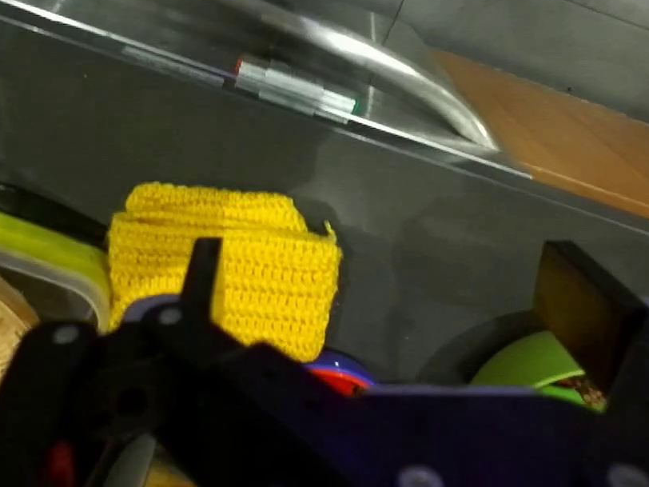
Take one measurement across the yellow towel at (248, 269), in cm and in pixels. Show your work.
True size ≈ 17.2 cm
Endpoints: (109, 244), (338, 286)
Apparent size = √((338 − 109)² + (286 − 244)²) = 233 px
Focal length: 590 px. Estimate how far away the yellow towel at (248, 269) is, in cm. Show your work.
Depth = focal length × true size ÷ apparent size = 590 × 17.2 ÷ 233 = 43.6 cm
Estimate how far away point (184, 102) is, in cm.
42.4
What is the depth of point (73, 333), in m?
0.107
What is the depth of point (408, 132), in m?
0.469
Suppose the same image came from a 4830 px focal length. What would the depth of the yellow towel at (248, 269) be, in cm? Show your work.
Depth = focal length × true size ÷ apparent size = 4830 × 17.2 ÷ 233 = 356.5 cm
